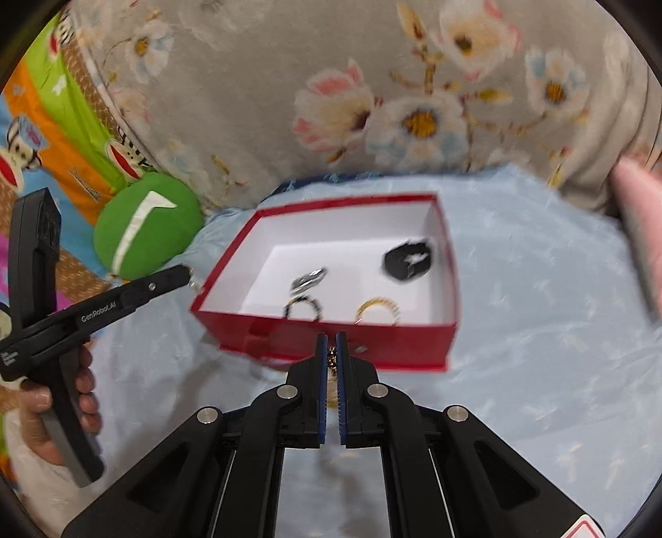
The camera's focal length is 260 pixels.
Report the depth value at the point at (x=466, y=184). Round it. 0.44 metres.
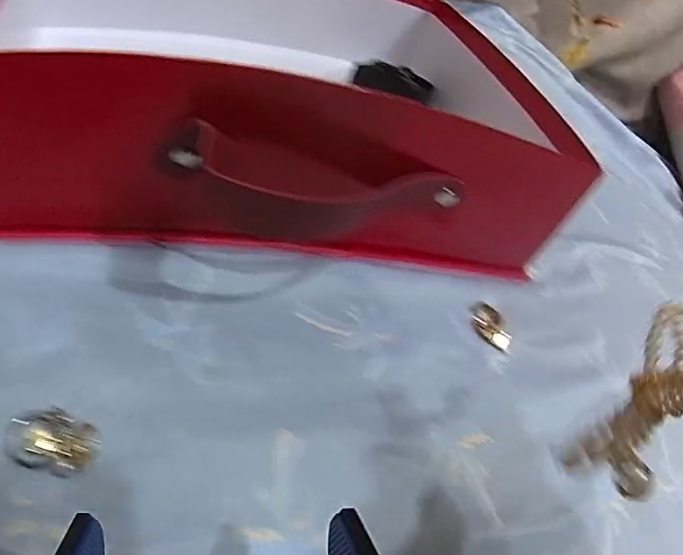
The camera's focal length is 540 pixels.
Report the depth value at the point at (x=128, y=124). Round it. 0.19 metres.
